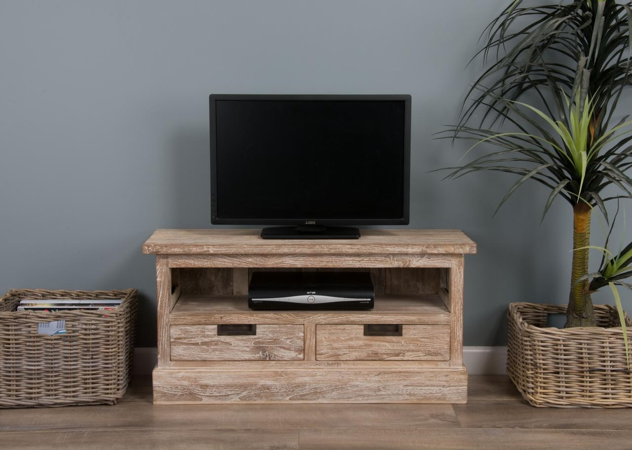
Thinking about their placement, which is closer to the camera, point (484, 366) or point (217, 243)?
point (217, 243)

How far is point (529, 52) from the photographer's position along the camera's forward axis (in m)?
1.89

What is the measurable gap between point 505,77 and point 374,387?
1.21 meters

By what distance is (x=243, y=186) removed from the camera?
217 cm

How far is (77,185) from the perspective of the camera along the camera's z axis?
2.34 m

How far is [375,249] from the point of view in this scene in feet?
6.70

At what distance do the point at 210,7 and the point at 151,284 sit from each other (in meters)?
1.14

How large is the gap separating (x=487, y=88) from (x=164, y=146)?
132cm

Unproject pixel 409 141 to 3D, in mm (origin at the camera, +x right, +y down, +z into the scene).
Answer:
(346, -310, 2141)

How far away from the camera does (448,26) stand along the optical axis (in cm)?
229

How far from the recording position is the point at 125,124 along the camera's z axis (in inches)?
91.4

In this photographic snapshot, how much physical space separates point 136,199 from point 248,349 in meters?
0.78

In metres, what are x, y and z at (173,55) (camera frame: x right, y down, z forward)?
(-0.56, -0.67, 2.29)

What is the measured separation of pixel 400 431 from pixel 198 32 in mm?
1658

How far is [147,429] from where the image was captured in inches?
76.1

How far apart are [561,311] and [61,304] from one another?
1.94 meters

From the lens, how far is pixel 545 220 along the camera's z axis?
2393mm

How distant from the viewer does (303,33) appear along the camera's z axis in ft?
7.50

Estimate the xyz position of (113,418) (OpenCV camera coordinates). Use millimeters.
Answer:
(-704, 673, 2014)
